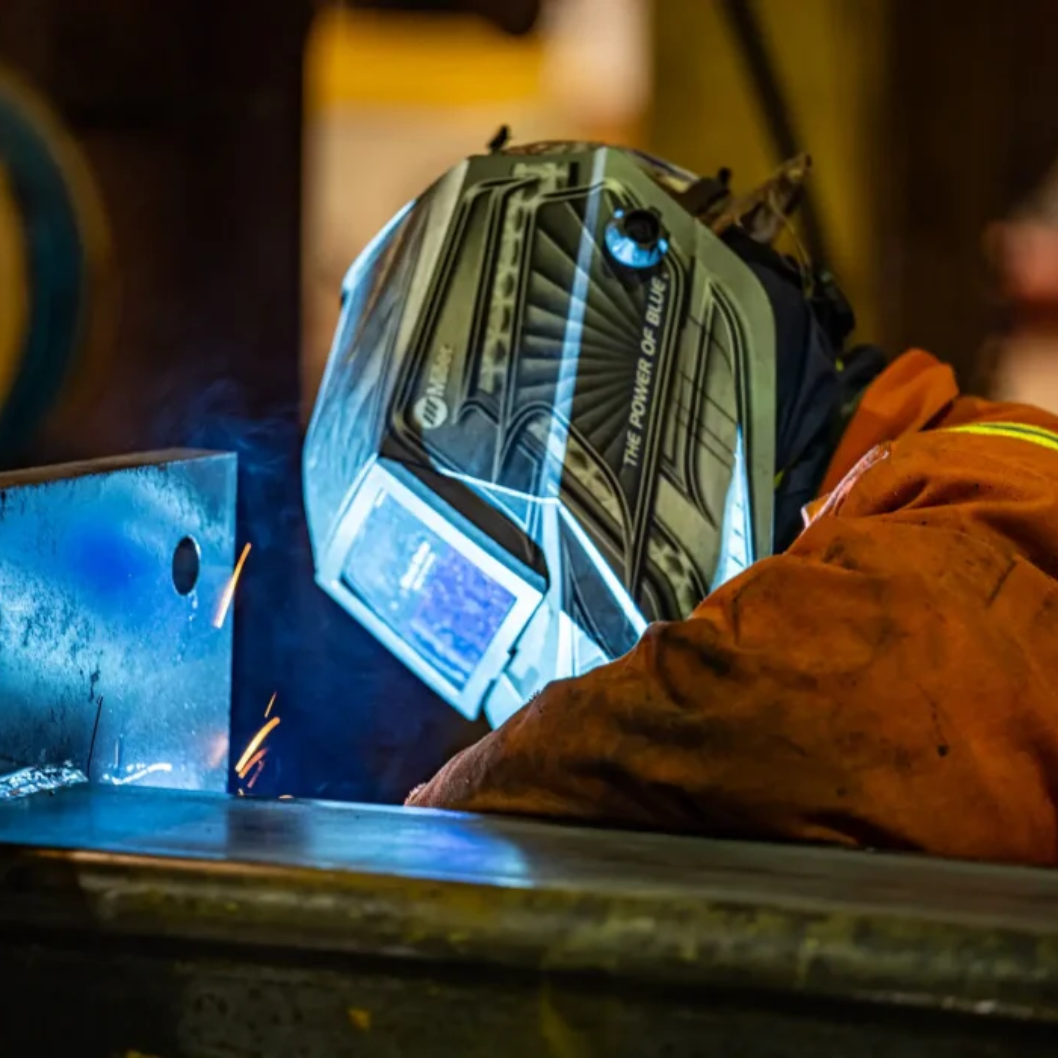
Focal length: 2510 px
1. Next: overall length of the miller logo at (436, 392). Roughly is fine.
5 cm
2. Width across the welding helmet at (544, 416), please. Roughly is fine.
27 cm
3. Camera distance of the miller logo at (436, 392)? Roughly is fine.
143 cm
